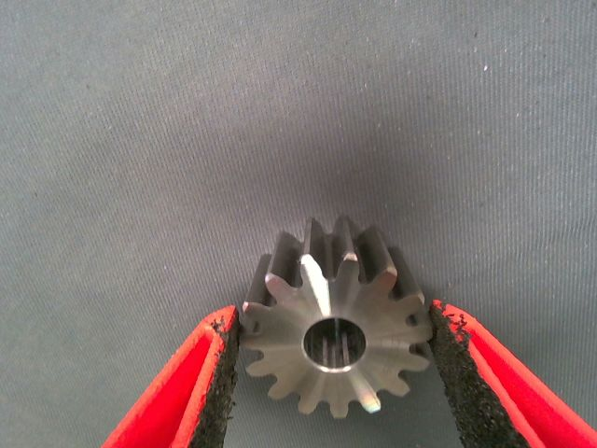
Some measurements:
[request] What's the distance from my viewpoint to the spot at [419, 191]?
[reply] Around 10.2 cm
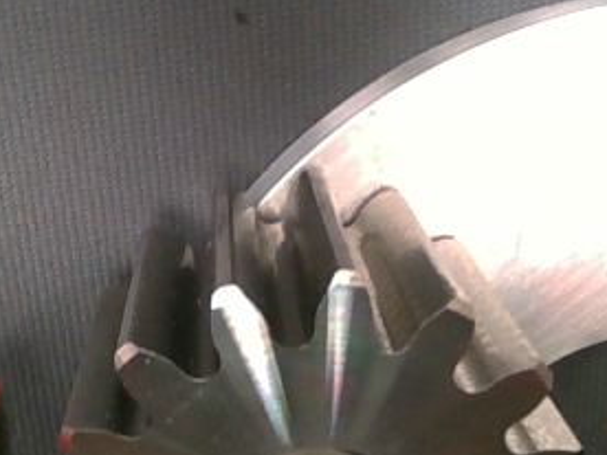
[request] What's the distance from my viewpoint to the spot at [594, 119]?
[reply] Around 10.0 cm
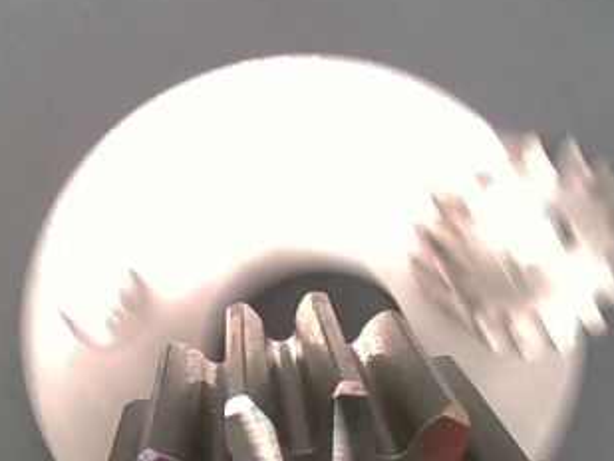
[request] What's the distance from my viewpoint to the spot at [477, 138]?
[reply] Around 18.5 cm
